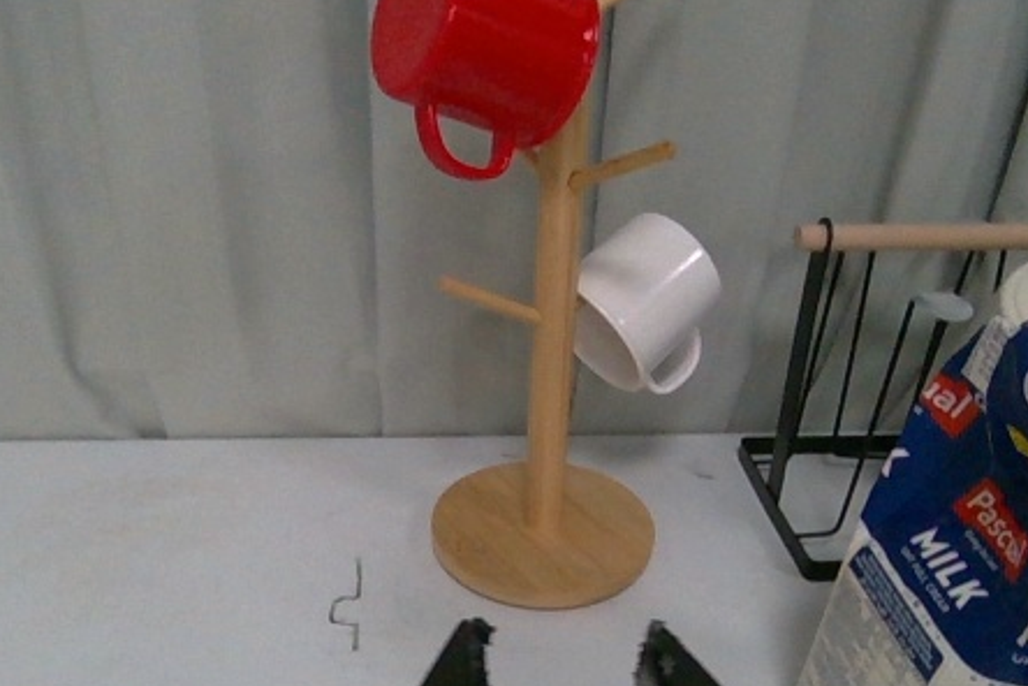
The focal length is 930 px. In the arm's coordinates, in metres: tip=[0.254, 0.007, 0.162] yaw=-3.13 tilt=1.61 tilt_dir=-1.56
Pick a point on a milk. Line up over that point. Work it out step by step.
Milk: pixel (980, 603)
Where the gripper would land: below the picture
Error right in the picture ≈ 0.165 m
Error up in the picture ≈ 0.160 m
Picture right, in the arm's axes = (cos(yaw), sin(yaw)) = (cos(-3.13), sin(-3.13)) = (-1.000, -0.012)
Picture up, in the arm's axes = (-sin(yaw), cos(yaw)) = (0.012, -1.000)
Move = error right × picture right + error up × picture up = 0.165 × (-1.000, -0.012) + 0.160 × (0.012, -1.000) = (-0.163, -0.162) m
Goal = tip + move = (0.254, 0.007) + (-0.163, -0.162) = (0.091, -0.155) m
Distance to move = √((-0.163)² + (-0.162)²) = 0.230 m
Lined up already (within 0.02 m)? 0.230 ≥ 0.02, so no
